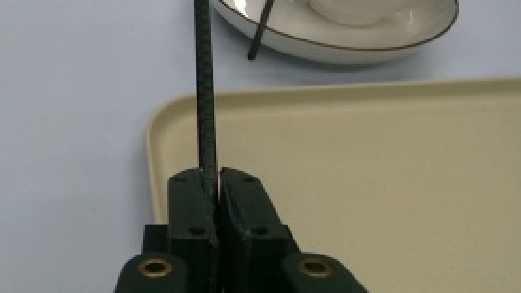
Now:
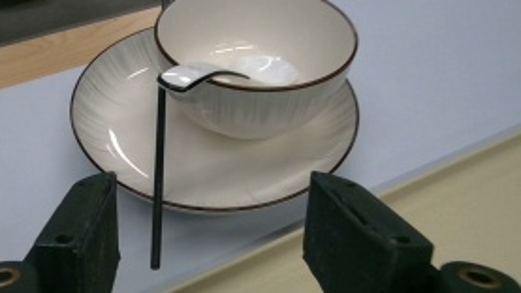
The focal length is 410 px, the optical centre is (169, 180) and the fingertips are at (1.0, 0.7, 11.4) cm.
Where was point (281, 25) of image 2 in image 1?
out of view
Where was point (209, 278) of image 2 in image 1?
[289, 94]
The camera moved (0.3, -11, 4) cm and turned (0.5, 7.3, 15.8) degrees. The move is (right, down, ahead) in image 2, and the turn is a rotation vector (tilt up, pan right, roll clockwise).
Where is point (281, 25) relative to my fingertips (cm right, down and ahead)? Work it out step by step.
In image 1: out of view, so can't triangulate
Depth ≈ 26.9 cm
Right of the camera = (x - centre x) × depth / focal length = (281 - 169) × 26.9 / 410 = 7.3 cm
Down from the camera = (y - centre y) × depth / focal length = (25 - 180) × 26.9 / 410 = -10.2 cm
From the fingertips = (right, down, depth) - fingertips = (7.3, -10.2, 26.9) - (1.0, 0.7, 11.4) = (6.3, -10.9, 15.5) cm
Would closing now pinch that exact spot? no
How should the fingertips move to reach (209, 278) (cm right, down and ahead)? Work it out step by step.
In image 1: (289, 94)
Lens distortion: small
Corrected for the turn = (289, 94) rotated by (-0.5, -7.3, -15.8) degrees = (208, 78)
Parallax in y = 78 - 278 = -200 px
Pixels from centre = 78 - 180 = -102 px
Depth = (focal length × move down - pixels from centre × move ahead) / parallax = (410 × (-11) - (-102) × 4) / (-200) = (-4510 - (-408)) / (-200) = -4102 / (-200) = 20.5 cm
Right of the camera = (x - centre x) × depth / focal length = (209 - 169) × 20.5 / 410 = 2.0 cm
Down from the camera = (y - centre y) × depth / focal length = (278 - 180) × 20.5 / 410 = 4.9 cm
From the fingertips = (right, down, depth) - fingertips = (2.0, 4.9, 20.5) - (1.0, 0.7, 11.4) = (1.0, 4.2, 9.1) cm
Would closing now pinch that exact spot? no
